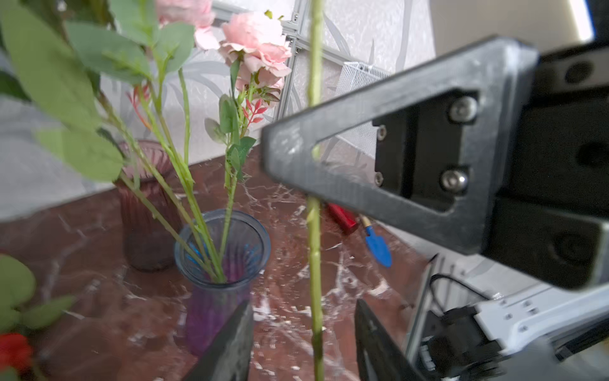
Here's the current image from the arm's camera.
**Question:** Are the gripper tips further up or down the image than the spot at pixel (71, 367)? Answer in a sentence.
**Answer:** In the image, the gripper tips appear further up.

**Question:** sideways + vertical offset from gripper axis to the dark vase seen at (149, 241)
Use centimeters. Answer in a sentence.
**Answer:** To line the gripper up with the dark vase seen at (149, 241) in its own frame, it should move 26 cm left and 15 cm down.

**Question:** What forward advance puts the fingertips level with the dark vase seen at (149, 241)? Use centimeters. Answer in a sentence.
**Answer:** Moving straight along its axis, the tool tip reaches the level of the dark vase seen at (149, 241) after 23 cm.

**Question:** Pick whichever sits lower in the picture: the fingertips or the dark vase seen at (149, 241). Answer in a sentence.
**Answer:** In the picture, the fingertips appear lower than the dark vase seen at (149, 241).

